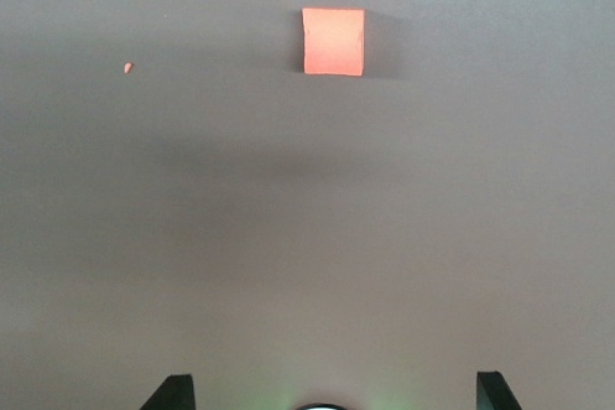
1. Could you tell me whether the small matte orange foam-like cube would fit into a gap 3cm wide? Answer yes or no.
no
2. How far is the small matte orange foam-like cube from me, looking through this camera in cm? No need to be exact.
about 47cm
